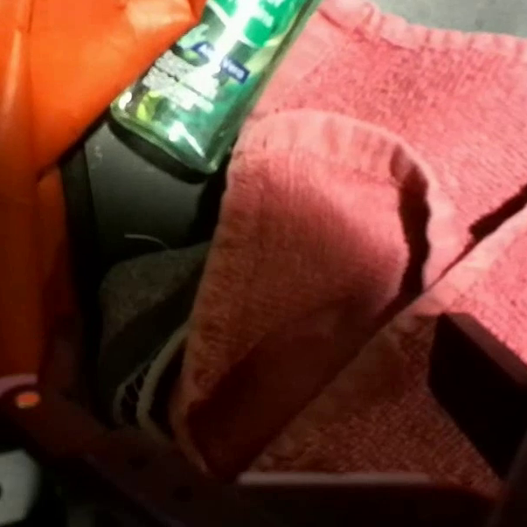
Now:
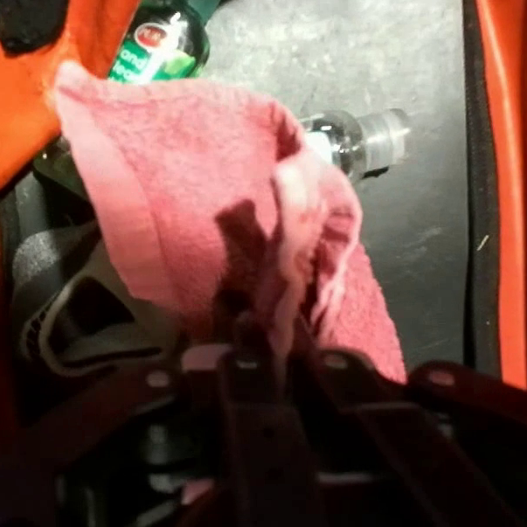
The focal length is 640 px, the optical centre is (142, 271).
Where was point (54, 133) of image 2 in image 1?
[143, 66]
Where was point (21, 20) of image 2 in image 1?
out of view
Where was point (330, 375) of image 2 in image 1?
on the gripper
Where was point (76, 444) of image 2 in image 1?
on the gripper
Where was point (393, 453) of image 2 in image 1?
on the gripper
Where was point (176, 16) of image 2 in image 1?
out of view
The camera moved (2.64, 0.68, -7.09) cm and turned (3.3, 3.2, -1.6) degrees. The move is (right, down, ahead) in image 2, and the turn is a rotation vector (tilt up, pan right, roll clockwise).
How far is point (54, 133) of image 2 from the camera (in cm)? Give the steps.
Match in image 1: (143, 66)
Lens distortion: small
Without the rotation = (143, 66) rotated by (-3.3, -3.2, 1.6) degrees = (113, 105)
Shift in x = 113 - 54 = 59 px
Pixels from centre = 113 - 142 = -29 px
Depth = (focal length · move right - pixels from centre · move ahead) / shift = (640 · 2.64 - (-29) · (-7.09)) / 59 = (1689.6 - 205.61) / 59 = 1483.99 / 59 = 25.2 cm
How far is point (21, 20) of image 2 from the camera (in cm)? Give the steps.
Match in image 1: out of view, so can't triangulate
Depth by eye ≈ 24.3 cm
